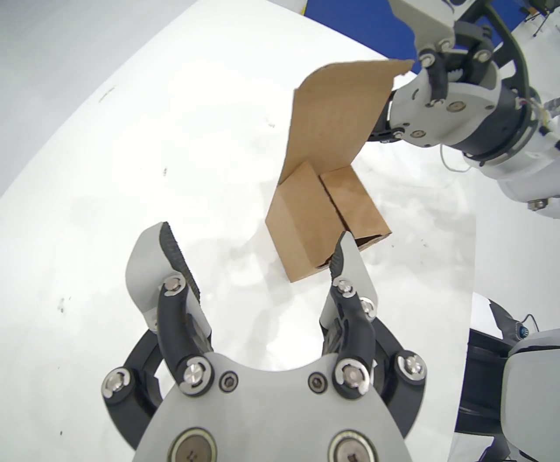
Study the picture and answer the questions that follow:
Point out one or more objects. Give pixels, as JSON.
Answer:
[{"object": "carton", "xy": [302, 228]}]

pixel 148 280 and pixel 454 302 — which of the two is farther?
pixel 454 302

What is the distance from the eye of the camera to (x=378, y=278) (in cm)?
26.3

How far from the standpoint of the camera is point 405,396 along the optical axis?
0.217 ft

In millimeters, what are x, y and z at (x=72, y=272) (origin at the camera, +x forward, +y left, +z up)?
(201, 202, -36)

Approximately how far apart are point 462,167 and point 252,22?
46.2cm

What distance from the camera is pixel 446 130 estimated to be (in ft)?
0.53

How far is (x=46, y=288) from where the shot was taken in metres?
0.19

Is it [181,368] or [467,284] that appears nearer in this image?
[181,368]

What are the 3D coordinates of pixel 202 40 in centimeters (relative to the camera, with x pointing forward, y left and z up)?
(32.4, 11.5, 32.2)

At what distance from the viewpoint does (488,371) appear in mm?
548

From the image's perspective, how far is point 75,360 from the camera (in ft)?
0.59

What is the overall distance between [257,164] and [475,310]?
0.89 metres

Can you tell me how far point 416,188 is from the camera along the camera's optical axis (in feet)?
1.05

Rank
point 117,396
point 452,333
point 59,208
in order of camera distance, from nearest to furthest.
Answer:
1. point 117,396
2. point 59,208
3. point 452,333

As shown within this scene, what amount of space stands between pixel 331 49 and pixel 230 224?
15.75 inches

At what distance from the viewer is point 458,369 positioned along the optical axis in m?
0.25

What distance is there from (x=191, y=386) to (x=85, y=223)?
244 millimetres
